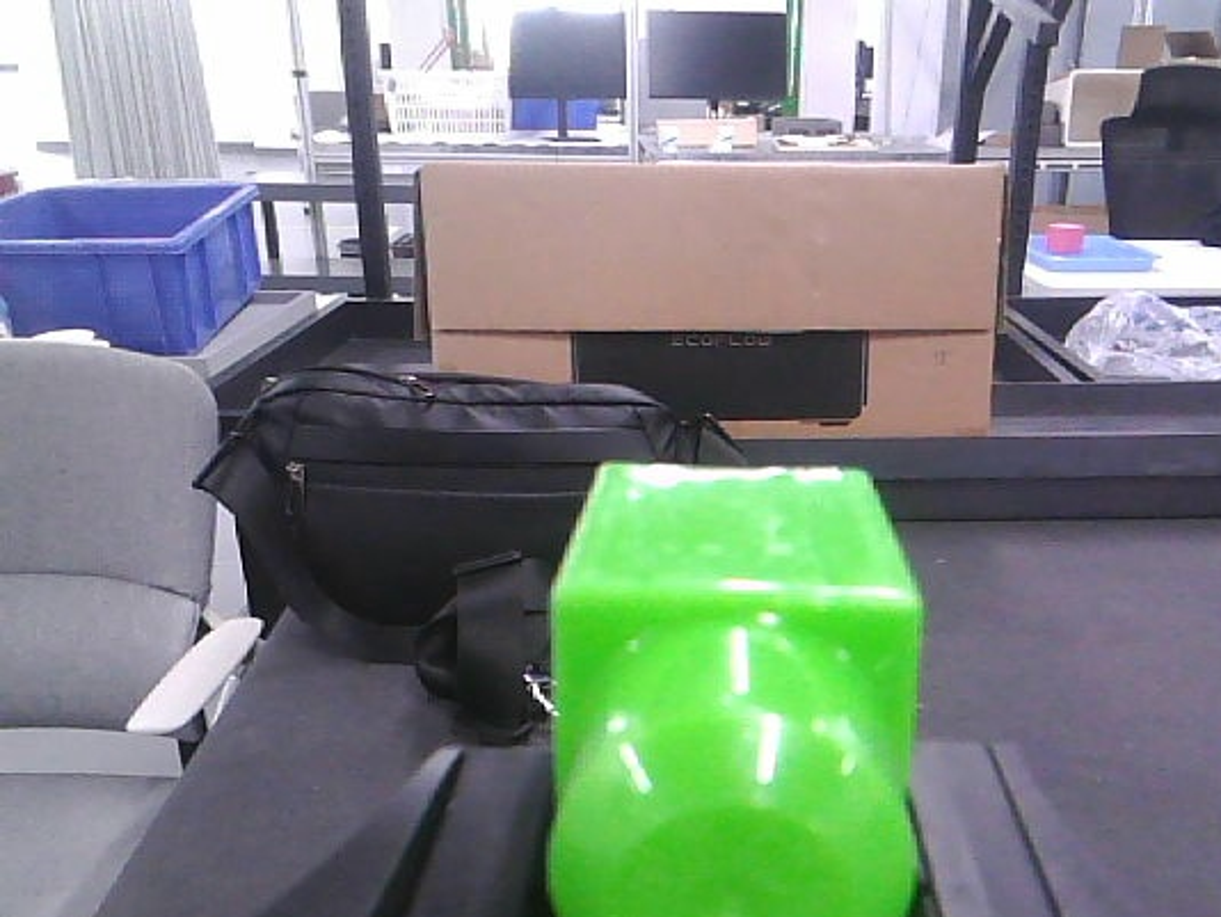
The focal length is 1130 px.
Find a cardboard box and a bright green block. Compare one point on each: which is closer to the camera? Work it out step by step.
Cardboard box: pixel (780, 298), depth ≈ 89.3 cm
Bright green block: pixel (739, 604), depth ≈ 8.7 cm
Depths: 8.7 < 89.3
Closer to the camera: bright green block
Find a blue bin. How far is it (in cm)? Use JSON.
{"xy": [149, 264], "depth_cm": 135.6}
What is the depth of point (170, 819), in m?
0.59
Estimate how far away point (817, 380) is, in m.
0.92
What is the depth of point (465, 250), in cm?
86.7
